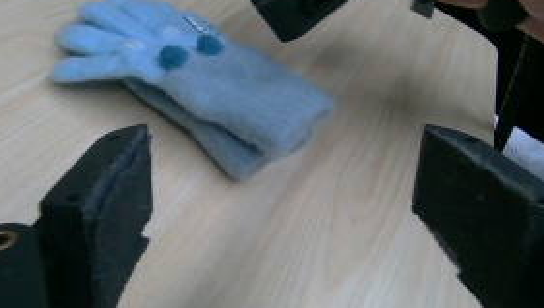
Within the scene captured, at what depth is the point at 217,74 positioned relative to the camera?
191 mm

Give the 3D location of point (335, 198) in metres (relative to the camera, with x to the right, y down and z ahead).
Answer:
(0.031, 0.021, 0.209)

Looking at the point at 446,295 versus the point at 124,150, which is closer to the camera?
the point at 124,150

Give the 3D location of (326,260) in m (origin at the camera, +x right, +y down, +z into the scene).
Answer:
(0.023, 0.045, 0.184)

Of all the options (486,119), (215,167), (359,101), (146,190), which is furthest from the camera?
(486,119)

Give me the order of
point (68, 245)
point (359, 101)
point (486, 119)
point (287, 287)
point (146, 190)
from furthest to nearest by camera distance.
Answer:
1. point (486, 119)
2. point (359, 101)
3. point (287, 287)
4. point (146, 190)
5. point (68, 245)

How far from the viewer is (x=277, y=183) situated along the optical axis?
202 millimetres

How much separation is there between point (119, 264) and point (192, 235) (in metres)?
0.09

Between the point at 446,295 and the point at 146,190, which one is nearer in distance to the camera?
the point at 146,190

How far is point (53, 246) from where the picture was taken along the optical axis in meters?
0.07

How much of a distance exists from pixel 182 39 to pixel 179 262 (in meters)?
0.11

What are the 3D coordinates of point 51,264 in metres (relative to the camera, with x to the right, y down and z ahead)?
(-0.035, 0.018, 0.066)

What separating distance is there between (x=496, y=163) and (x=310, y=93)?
12.5cm

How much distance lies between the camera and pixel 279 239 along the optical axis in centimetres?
18.2

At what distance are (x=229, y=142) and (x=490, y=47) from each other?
336 millimetres

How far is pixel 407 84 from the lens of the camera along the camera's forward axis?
0.31 metres

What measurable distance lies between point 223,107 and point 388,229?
99mm

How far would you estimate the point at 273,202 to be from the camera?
193mm

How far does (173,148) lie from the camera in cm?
19.1

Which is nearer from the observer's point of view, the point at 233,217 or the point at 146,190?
the point at 146,190

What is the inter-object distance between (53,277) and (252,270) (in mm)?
108

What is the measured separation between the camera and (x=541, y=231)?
0.235 feet

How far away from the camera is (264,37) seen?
0.910 feet
